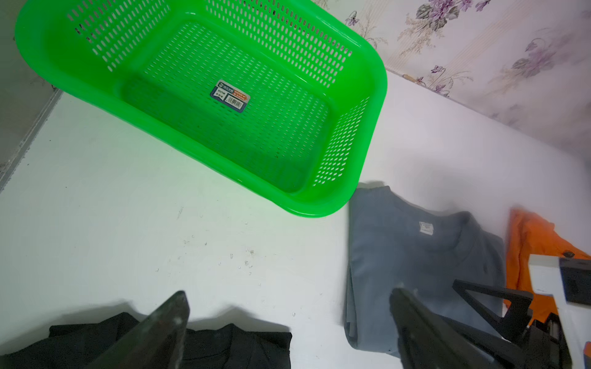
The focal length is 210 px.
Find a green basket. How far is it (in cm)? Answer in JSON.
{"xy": [169, 63], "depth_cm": 31.7}
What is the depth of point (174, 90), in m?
0.31
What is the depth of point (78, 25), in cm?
22.8
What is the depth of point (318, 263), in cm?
30.9
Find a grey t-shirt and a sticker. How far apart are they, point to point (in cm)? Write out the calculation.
Grey t-shirt: pixel (415, 250), depth ≈ 34.1 cm
Sticker: pixel (226, 94), depth ≈ 32.8 cm
Offset across the image ≈ 38.7 cm
Depth offset = 34.1 - 32.8 = 1.3 cm
Total distance = √(offset across the image² + depth offset²) = √(38.7² + 1.3²) = 38.7 cm
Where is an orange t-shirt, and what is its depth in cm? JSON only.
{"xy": [534, 237], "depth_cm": 41.1}
